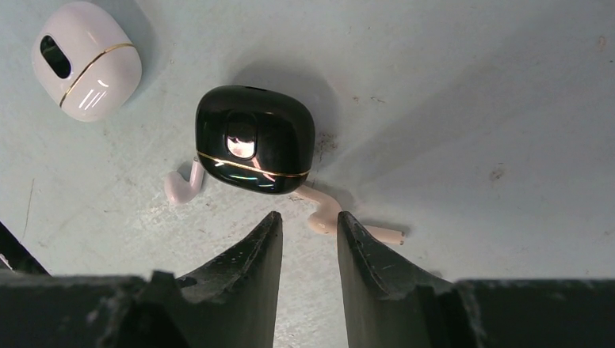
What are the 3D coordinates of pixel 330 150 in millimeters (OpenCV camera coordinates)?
(10, -10, 154)

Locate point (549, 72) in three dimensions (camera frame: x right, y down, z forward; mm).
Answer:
(83, -35, 116)

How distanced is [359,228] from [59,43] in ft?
0.495

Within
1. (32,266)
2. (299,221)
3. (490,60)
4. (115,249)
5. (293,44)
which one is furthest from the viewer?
(32,266)

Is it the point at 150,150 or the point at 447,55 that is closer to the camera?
the point at 447,55

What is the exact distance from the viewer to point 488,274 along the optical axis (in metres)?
0.153

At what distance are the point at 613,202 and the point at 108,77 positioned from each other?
21.1 centimetres

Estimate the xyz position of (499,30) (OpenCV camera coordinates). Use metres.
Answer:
(0.066, -0.049, 0.116)

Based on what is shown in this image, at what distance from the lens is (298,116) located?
0.135 meters

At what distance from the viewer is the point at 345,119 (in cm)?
14.6

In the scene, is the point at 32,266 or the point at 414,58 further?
the point at 32,266

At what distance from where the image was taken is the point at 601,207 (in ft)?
0.417

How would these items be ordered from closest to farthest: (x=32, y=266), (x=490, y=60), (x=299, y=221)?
(x=490, y=60) → (x=299, y=221) → (x=32, y=266)

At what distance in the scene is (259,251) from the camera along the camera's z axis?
3.77 inches

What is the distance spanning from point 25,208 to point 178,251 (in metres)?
0.133

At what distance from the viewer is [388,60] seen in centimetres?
13.1

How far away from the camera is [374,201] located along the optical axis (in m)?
0.156

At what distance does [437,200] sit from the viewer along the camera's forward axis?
147 millimetres

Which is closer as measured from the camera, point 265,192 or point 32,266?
point 265,192

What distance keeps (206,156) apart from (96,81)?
6.2 centimetres

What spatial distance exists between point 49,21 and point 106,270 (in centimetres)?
17.3

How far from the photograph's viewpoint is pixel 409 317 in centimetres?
4.6
